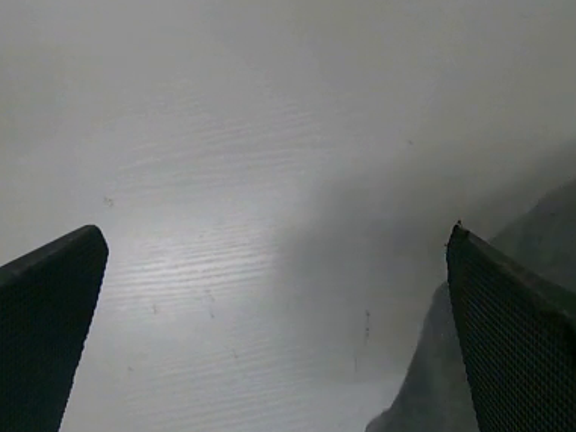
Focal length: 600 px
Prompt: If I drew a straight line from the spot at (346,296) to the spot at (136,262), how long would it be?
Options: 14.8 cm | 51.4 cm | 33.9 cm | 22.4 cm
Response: 14.8 cm

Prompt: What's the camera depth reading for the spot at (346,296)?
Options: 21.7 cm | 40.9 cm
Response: 40.9 cm

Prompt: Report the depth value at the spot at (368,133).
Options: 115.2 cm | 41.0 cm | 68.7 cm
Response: 41.0 cm

